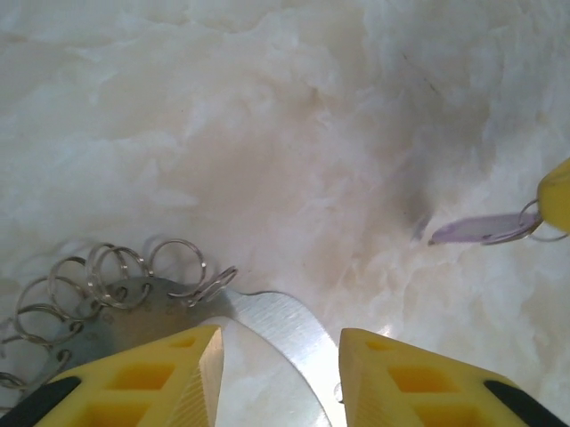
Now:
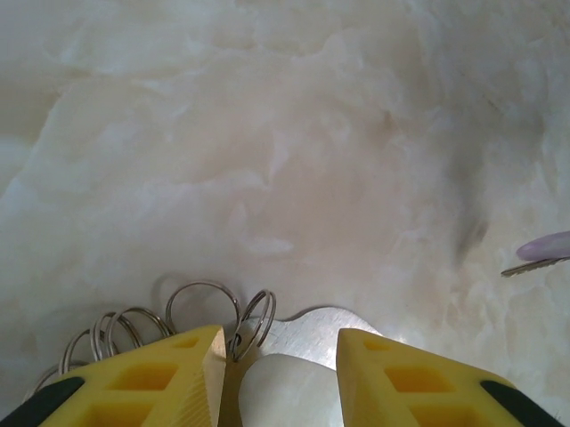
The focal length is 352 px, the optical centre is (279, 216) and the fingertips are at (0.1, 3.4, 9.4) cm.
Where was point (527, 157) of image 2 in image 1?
[464, 142]
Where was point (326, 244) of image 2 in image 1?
[230, 202]
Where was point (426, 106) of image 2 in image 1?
[358, 85]
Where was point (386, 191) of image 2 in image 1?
[300, 161]
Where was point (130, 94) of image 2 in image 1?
[63, 60]
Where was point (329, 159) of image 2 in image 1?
[245, 128]
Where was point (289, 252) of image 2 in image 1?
[193, 206]
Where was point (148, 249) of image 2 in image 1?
[62, 192]
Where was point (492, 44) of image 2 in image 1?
[447, 30]
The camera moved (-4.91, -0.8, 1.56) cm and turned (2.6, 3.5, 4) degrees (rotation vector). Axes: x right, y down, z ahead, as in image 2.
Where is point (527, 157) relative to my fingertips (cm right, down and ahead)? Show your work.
Same point in image 1: (464, 142)
Lens distortion: small
Corrected for the turn = (464, 142) rotated by (-2.6, -3.5, -4) degrees = (431, 149)
Parallax in x = 431 − 527 = -96 px
Pixels from centre = 431 − 279 = 152 px
Depth = (focal length × move right − pixels from centre × move ahead) / parallax = (352 × (-4.91) − 152 × 1.56) / (-96) = (-1728.32 − 237.12) / (-96) = -1965.44 / (-96) = 20.5 cm
Right of the camera ≈ 14.7 cm
Down from the camera ≈ -3.5 cm
From the fingertips = (right, down, depth) − fingertips = (14.7, -3.5, 20.5) − (0.1, 3.4, 9.4) = (14.6, -6.9, 11.1) cm
Would closing now pinch that exact spot? no
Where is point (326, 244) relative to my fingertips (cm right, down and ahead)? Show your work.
Same point in image 1: (230, 202)
Lens distortion: small
Corrected for the turn = (230, 202) rotated by (-2.6, -3.5, -4) degrees = (208, 222)
Parallax in x = 208 − 326 = -118 px
Pixels from centre = 208 − 279 = -71 px
Depth = (focal length × move right − pixels from centre × move ahead) / parallax = (352 × (-4.91) − (-71) × 1.56) / (-118) = (-1728.32 − (-110.76)) / (-118) = -1617.56 / (-118) = 13.7 cm
Right of the camera = (x − centre x) × depth / focal length = (326 − 279) × 13.7 / 352 = 1.8 cm
Down from the camera = (y − centre y) × depth / focal length = (244 − 216) × 13.7 / 352 = 1.1 cm
From the fingertips = (right, down, depth) − fingertips = (1.8, 1.1, 13.7) − (0.1, 3.4, 9.4) = (1.7, -2.3, 4.3) cm
Would closing now pinch that exact spot? no
